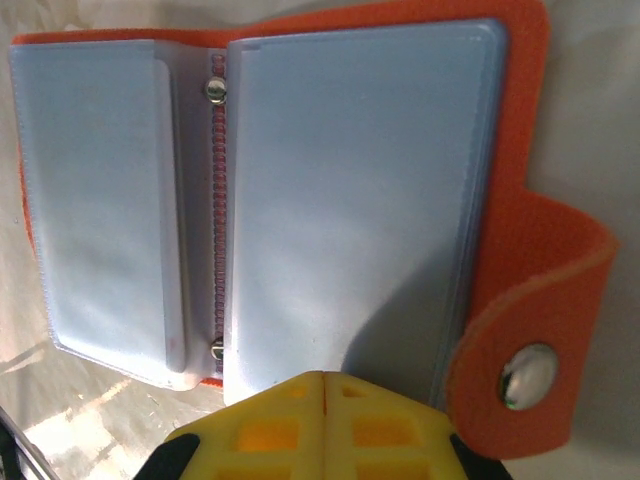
Question: Is pixel 223,220 or is pixel 466,324 the farther one from the camera?
Answer: pixel 223,220

Question: Determine the additional camera distance of pixel 266,281 over pixel 334,463.
Answer: 1.4 in

Question: Tell me the distance from the viewpoint to pixel 59,446.
Answer: 9.8 in

Question: depth of pixel 519,79
Answer: 2.4 in

Question: For this image, determine the depth of pixel 17,331.
Answer: 10.0 in

Question: How far are pixel 223,220 and pixel 466,324 from each other?
Answer: 2.5 in

